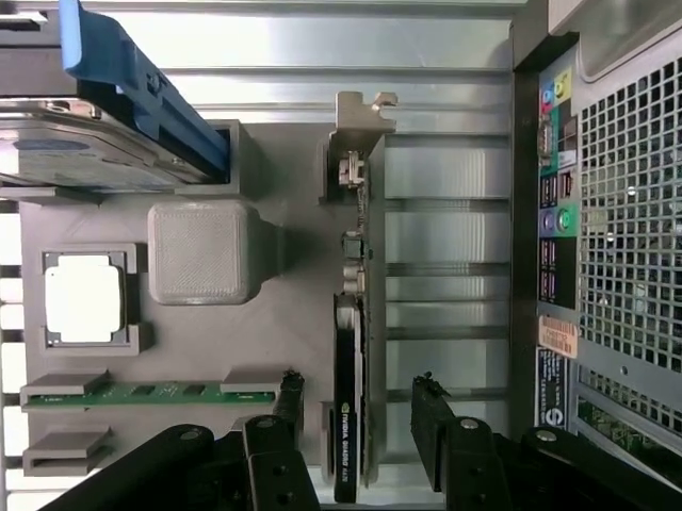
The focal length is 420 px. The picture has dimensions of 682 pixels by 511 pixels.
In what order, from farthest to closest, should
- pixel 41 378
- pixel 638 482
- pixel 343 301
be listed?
pixel 41 378, pixel 343 301, pixel 638 482

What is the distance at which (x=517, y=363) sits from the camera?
0.812ft

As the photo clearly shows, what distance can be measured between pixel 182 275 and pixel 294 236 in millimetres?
144

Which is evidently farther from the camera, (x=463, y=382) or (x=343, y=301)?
(x=463, y=382)

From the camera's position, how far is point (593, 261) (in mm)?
195

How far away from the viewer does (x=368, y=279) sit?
0.179 metres

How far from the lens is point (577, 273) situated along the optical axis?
8.10 inches

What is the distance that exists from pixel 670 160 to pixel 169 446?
18.3 centimetres

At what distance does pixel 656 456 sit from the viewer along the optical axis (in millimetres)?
172

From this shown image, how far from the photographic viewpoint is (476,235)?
261 mm

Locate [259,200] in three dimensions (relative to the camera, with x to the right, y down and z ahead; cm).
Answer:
(-4.8, -3.6, 25.2)

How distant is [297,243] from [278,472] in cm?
18.0

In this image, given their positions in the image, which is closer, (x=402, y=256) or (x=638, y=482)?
(x=638, y=482)

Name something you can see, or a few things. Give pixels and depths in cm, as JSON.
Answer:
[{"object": "gpu", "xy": [350, 426], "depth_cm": 18.1}]

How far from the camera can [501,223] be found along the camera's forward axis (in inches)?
10.25

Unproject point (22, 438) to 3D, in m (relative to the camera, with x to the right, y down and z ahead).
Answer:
(-0.199, 0.111, 0.260)

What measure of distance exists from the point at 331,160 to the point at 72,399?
193mm

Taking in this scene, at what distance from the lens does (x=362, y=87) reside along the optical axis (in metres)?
0.257
